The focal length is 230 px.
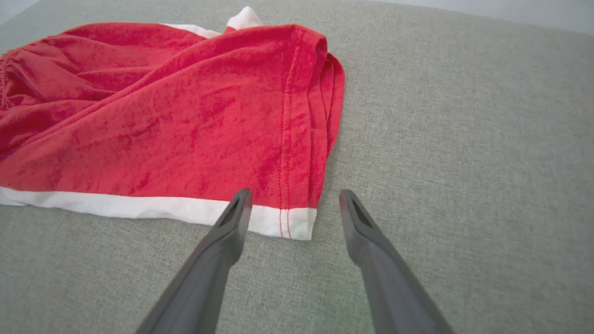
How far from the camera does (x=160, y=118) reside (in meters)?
0.149

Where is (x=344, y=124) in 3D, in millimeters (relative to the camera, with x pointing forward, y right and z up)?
(177, 39, 33)

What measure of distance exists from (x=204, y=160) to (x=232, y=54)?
0.240 feet

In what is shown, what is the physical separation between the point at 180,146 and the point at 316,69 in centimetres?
10.9

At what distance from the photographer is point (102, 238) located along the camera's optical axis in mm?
152

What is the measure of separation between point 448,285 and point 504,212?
6.2 cm

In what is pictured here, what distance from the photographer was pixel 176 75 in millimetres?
148

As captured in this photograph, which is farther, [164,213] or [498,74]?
[498,74]

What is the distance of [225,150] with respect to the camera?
147mm

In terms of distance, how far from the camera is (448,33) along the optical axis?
0.237m

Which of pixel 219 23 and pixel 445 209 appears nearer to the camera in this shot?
pixel 445 209

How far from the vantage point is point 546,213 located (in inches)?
5.34

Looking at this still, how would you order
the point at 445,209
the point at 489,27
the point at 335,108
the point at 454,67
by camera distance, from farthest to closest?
the point at 489,27 > the point at 454,67 > the point at 335,108 > the point at 445,209

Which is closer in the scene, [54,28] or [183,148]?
[183,148]

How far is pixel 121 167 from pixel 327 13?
0.884 ft

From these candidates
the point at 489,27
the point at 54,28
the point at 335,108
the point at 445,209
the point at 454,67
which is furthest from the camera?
the point at 54,28

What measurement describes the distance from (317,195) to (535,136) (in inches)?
6.87

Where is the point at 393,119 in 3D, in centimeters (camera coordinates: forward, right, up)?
(17.6, 7.7, 3.6)

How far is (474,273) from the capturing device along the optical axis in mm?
124

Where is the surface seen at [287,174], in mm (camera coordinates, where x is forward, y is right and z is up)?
(138, -4, -5)

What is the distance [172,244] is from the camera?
0.146m

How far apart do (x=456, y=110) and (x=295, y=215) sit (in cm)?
15.3

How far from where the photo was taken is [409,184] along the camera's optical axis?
0.150 meters
